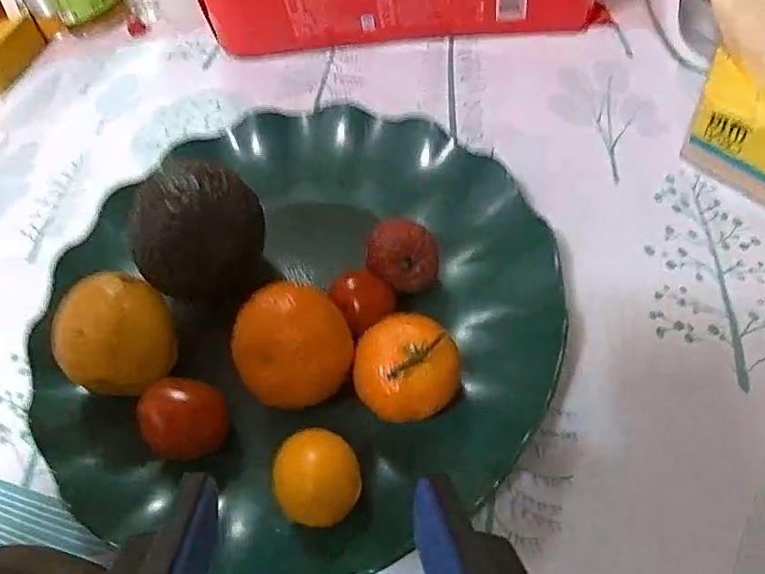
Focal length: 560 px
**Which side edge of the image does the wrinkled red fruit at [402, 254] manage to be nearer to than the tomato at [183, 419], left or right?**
right

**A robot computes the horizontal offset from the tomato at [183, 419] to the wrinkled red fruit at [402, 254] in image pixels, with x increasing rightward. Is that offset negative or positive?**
positive

